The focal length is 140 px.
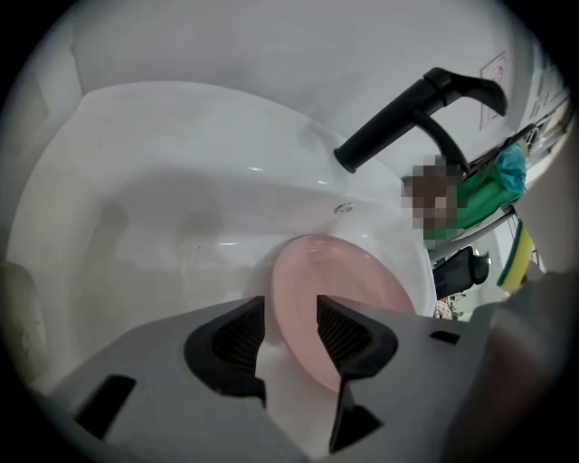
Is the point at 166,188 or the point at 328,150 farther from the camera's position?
the point at 328,150

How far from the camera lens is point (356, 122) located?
196 mm

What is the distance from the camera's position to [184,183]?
0.084 metres

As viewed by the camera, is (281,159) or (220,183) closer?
(220,183)

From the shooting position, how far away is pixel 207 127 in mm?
90

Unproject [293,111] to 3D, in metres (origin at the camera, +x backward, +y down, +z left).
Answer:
(-0.150, -0.159, -0.004)

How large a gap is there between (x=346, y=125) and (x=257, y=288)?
30.8 centimetres

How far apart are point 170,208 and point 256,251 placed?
0.121 meters

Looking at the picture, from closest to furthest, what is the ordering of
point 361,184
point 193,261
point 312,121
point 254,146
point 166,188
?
point 166,188, point 254,146, point 193,261, point 312,121, point 361,184

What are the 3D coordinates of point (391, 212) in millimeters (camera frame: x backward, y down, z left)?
(-259, -39, -220)

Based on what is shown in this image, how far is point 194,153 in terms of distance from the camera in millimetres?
82

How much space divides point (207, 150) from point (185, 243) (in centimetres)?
11.4

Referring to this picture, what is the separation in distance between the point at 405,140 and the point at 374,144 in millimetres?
224

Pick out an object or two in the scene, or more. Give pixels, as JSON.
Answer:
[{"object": "black faucet", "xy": [406, 113]}]

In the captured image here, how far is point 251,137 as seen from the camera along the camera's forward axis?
111 mm

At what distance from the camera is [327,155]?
165 mm

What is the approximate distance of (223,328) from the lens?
5.0cm

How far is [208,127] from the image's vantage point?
0.297 ft
